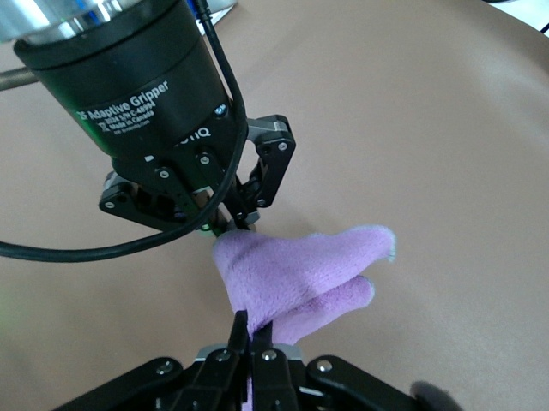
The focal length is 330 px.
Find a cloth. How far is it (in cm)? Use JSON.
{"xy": [298, 282], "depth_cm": 16.7}
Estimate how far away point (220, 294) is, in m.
0.464
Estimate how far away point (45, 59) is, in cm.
12.1
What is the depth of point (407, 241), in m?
0.436
